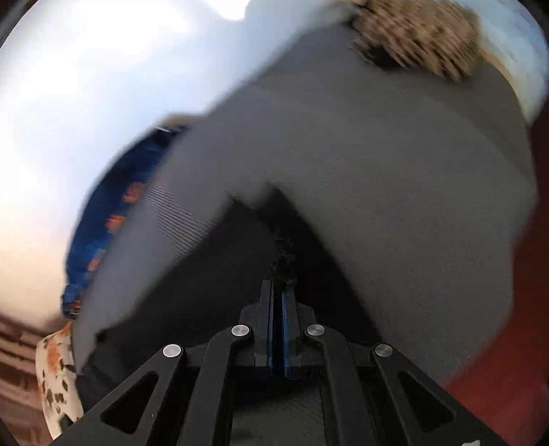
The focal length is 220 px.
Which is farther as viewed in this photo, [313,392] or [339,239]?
[339,239]

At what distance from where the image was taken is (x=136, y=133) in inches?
18.09

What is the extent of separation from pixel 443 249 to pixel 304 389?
148 mm

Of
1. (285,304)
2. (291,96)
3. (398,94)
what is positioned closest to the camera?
(285,304)

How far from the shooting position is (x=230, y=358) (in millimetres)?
62

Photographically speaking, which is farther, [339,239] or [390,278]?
[339,239]

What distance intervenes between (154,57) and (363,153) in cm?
53.6

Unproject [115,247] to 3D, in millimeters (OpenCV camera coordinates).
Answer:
(-395, 58, 444)

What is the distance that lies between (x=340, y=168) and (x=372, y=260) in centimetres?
9.9

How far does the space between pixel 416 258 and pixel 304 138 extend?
0.622ft

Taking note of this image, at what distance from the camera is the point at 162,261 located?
0.953 ft

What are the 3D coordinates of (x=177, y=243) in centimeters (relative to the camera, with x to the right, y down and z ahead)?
(-13.4, 2.8, 28.5)

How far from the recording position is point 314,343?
0.07m

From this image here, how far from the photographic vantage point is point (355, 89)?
10.06 inches

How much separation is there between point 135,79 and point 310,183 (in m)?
0.52

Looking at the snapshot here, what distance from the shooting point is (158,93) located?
42.9 centimetres

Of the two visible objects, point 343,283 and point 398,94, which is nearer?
point 343,283

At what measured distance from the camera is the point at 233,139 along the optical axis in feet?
1.10

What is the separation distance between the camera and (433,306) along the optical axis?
0.12m

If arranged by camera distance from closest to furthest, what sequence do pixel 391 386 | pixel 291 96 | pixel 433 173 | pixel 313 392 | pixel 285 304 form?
pixel 391 386 → pixel 285 304 → pixel 313 392 → pixel 433 173 → pixel 291 96

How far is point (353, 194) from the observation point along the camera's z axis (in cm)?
19.0

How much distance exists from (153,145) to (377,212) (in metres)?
0.51

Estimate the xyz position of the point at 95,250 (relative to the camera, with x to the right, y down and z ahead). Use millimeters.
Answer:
(-534, 79, 497)
